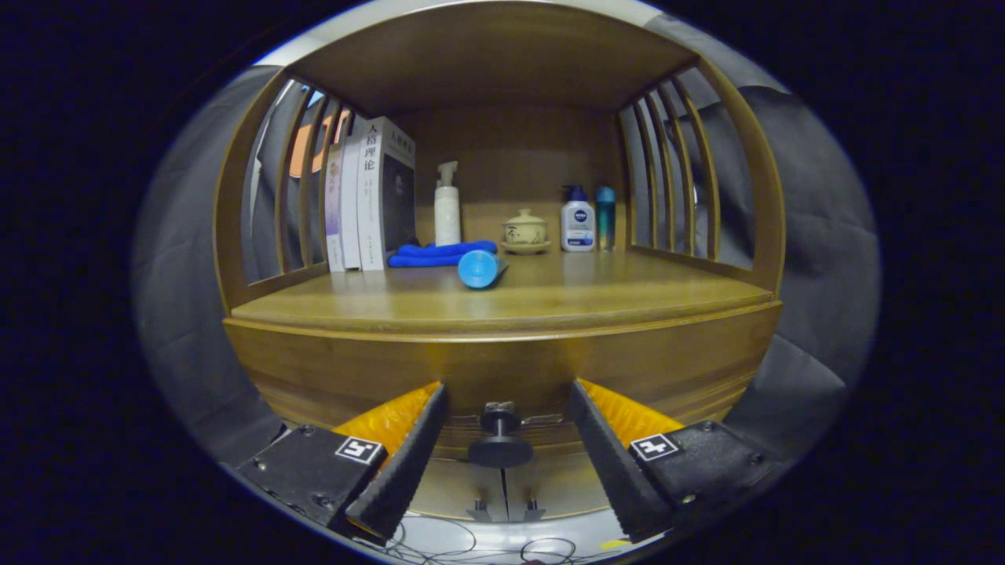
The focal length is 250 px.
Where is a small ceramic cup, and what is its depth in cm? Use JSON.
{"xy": [524, 232], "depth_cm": 39.1}
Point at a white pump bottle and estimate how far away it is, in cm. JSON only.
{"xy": [444, 201], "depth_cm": 40.1}
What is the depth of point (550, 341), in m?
0.129
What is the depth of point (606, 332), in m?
0.130
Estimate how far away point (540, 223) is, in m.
0.391
